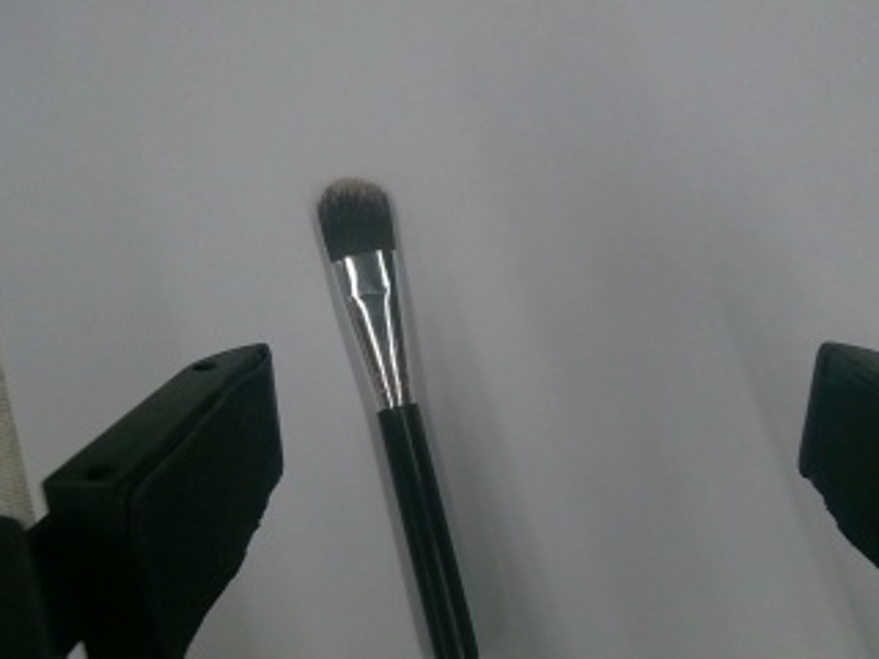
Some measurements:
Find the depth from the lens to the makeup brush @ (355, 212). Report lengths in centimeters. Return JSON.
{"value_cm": 18}
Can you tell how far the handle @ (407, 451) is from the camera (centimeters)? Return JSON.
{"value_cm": 17}
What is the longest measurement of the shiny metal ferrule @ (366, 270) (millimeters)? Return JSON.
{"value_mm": 46}
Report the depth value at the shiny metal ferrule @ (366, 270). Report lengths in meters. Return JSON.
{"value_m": 0.18}
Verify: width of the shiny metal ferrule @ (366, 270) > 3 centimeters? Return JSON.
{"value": false}
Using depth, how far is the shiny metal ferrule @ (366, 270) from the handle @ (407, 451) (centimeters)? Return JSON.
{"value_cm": 6}
